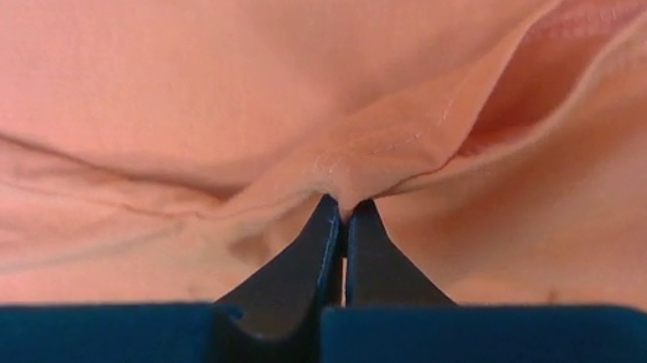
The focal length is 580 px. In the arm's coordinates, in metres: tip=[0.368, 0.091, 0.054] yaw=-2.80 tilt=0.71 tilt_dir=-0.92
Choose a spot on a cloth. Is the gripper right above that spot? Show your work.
Cloth: pixel (525, 8)
Where the gripper would land: (371, 179)
Gap right in the picture ≈ 0.042 m
Gap up in the picture ≈ 0.049 m
Picture right, in the arm's axes = (cos(yaw), sin(yaw)) = (cos(-2.80), sin(-2.80)) = (-0.942, -0.335)
Picture up, in the arm's axes = (-sin(yaw), cos(yaw)) = (0.335, -0.942)
Move = gap right · picture right + gap up · picture up = 0.042 · (-0.942, -0.335) + 0.049 · (0.335, -0.942) = (-0.023, -0.060) m
New position = tip + move = (0.368, 0.091) + (-0.023, -0.060) = (0.345, 0.031) m
Length of the move = √((-0.023)² + (-0.060)²) = 0.064 m
Lined up (within 0.02 m)? 0.064 ≥ 0.02, so no
